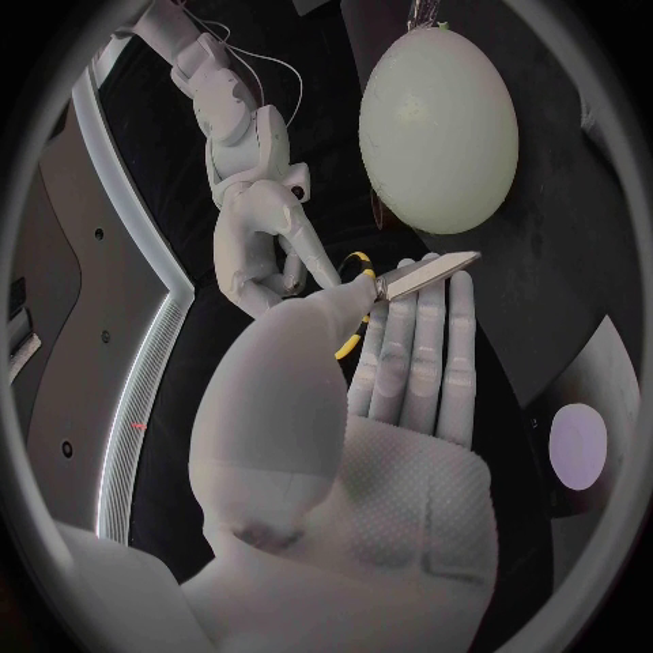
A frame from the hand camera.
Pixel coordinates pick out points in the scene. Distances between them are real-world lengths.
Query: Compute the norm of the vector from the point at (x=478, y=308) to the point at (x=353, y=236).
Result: About 89.7 cm
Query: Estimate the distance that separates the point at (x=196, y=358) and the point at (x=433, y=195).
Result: About 132.2 cm
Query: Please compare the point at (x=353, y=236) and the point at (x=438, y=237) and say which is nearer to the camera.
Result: The point at (x=438, y=237)
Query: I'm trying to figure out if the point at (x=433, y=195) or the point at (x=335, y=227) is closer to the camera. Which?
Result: The point at (x=433, y=195)
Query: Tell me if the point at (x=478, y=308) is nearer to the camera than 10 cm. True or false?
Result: False
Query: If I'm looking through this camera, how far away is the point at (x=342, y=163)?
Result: About 95.1 cm
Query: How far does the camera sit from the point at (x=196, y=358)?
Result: About 101.3 cm
